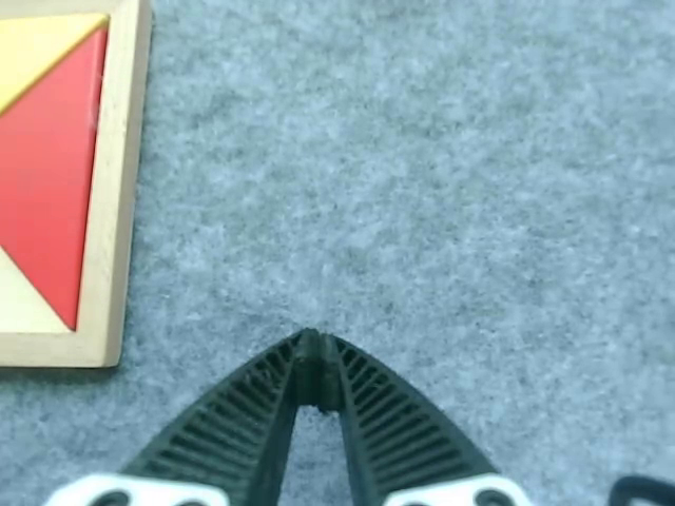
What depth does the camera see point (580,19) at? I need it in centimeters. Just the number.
15.1
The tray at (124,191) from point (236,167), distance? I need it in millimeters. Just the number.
34
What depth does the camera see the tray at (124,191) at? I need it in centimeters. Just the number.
14.6
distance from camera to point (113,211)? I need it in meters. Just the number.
0.142
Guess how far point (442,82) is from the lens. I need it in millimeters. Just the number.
152
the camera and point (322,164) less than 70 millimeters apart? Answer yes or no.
No.
